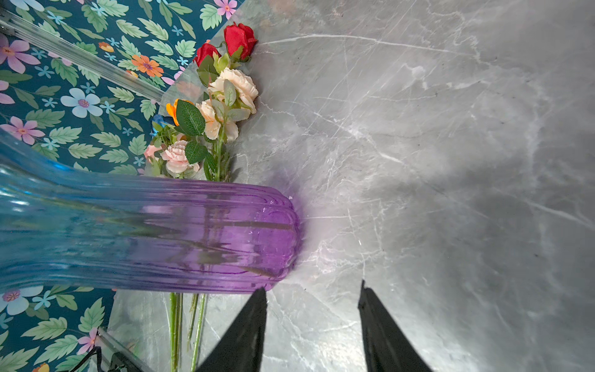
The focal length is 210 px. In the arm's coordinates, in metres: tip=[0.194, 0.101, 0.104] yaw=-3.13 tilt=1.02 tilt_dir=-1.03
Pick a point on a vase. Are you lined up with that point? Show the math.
Vase: pixel (153, 254)
Going straight down, the gripper lands at: (385, 283)
Gap right in the picture ≈ -0.141 m
Gap up in the picture ≈ 0.021 m
Picture right, in the arm's axes = (cos(yaw), sin(yaw)) = (cos(-3.13), sin(-3.13)) = (-1.000, -0.012)
Picture up, in the arm's axes = (-sin(yaw), cos(yaw)) = (0.012, -1.000)
Move = gap right * picture right + gap up * picture up = -0.141 * (-1.000, -0.012) + 0.021 * (0.012, -1.000) = (0.141, -0.019) m
Goal = tip + move = (0.194, 0.101) + (0.141, -0.019) = (0.335, 0.082) m
Distance to move = sqrt(0.141^2 + (-0.019)^2) = 0.142 m
Lined up (within 0.02 m)? 0.142 >= 0.02, so no
